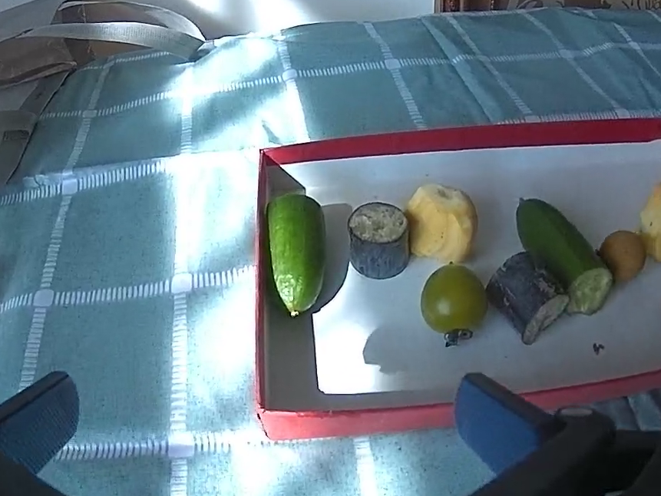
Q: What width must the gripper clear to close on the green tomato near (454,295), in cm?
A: 3.5 cm.
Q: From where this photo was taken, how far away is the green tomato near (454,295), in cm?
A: 27.3 cm.
